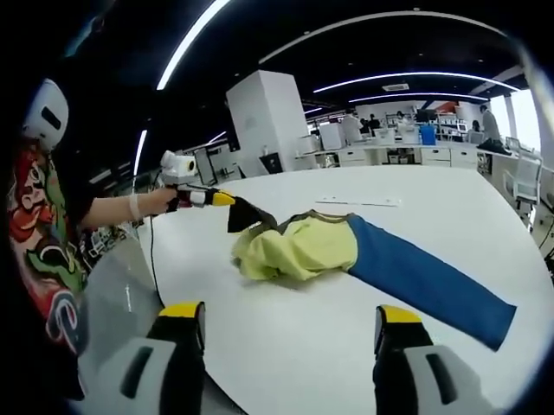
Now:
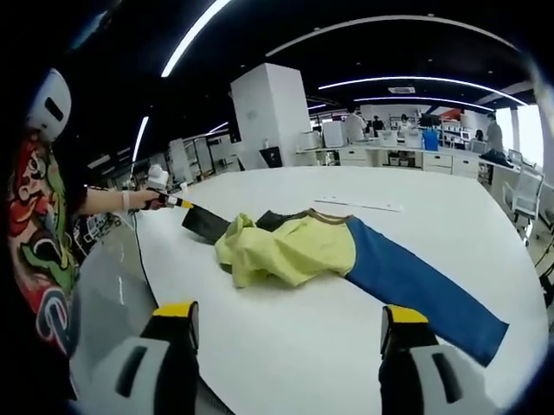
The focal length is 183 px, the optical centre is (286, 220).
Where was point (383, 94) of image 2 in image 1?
[378, 93]
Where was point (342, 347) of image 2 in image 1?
[348, 338]
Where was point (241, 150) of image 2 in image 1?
[241, 158]
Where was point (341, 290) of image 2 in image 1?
[345, 285]
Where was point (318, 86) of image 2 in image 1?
[312, 89]
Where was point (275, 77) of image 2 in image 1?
[270, 83]
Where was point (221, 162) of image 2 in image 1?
[222, 172]
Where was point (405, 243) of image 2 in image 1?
[406, 235]
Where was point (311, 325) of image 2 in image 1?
[316, 319]
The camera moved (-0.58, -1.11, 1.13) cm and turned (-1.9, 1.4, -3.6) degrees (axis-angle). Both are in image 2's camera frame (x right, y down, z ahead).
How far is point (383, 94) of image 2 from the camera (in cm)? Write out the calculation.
In image 1: (378, 93)
Lens distortion: too large to triangulate
Depth ≈ 465.9 cm
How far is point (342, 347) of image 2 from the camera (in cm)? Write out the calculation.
In image 1: (348, 338)
Lens distortion: too large to triangulate
Depth ≈ 18.2 cm
